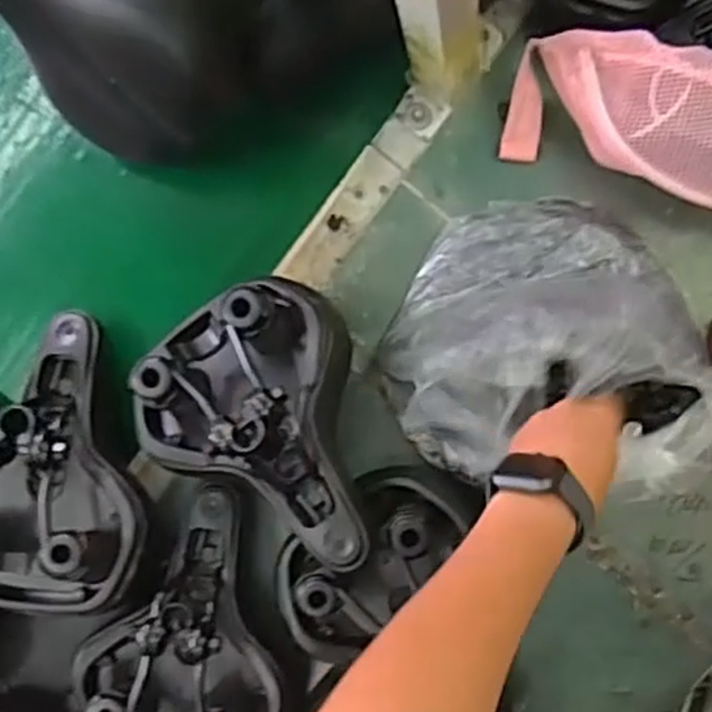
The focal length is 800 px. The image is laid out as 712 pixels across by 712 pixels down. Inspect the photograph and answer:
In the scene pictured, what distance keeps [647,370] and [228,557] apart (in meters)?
0.390

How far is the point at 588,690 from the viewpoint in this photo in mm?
670

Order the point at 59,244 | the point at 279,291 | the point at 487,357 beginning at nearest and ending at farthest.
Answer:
the point at 487,357, the point at 279,291, the point at 59,244

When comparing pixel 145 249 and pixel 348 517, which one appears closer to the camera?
pixel 348 517

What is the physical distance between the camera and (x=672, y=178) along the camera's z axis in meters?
0.640

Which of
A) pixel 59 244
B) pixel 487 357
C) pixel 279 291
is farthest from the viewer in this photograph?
pixel 59 244

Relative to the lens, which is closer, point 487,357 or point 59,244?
point 487,357

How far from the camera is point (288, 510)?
0.633 meters

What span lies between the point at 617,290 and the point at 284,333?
10.87 inches

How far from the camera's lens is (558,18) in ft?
2.305

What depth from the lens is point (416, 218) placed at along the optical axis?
2.430 feet

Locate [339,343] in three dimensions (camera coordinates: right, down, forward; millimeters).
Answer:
(-9, -7, 660)

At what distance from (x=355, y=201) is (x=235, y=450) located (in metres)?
0.258

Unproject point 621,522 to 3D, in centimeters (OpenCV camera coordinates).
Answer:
(24.0, 14.9, 68.5)

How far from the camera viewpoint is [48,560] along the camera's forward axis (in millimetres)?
644

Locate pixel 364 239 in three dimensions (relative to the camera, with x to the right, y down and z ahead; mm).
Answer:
(13, -98, 739)

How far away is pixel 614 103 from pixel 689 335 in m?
0.194

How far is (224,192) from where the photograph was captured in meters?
0.803

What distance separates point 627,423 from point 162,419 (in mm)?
394

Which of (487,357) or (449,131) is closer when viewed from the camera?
(487,357)

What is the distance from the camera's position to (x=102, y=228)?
2.628 ft

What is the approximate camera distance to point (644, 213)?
0.716 metres

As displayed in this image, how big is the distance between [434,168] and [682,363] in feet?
0.909
